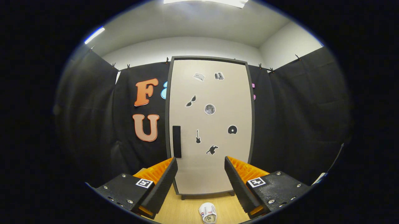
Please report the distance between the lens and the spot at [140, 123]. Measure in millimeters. 863
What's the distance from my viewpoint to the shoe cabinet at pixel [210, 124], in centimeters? 38.6
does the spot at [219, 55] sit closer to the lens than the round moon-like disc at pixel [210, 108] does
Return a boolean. False
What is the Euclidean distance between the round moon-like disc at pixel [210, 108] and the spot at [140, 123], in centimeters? 79.1
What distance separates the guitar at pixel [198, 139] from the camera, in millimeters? 379
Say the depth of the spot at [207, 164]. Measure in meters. 0.379
